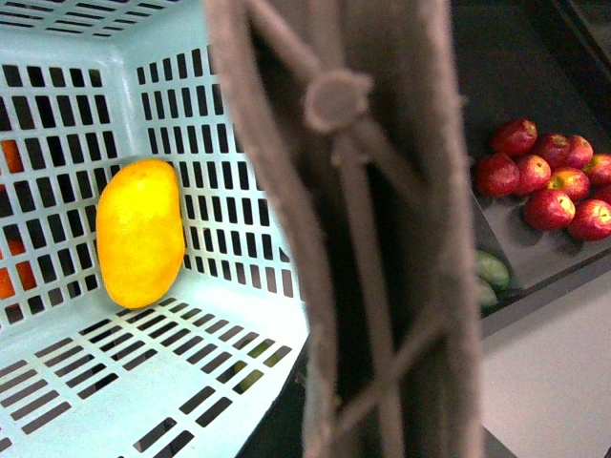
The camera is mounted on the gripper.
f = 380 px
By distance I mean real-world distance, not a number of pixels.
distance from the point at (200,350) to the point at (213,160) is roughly 0.14 meters
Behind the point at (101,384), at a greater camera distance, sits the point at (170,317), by 0.05 meters.
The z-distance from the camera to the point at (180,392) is 0.23 meters.
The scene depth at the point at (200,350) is 0.26 meters.
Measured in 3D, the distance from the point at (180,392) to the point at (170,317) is 0.07 meters.
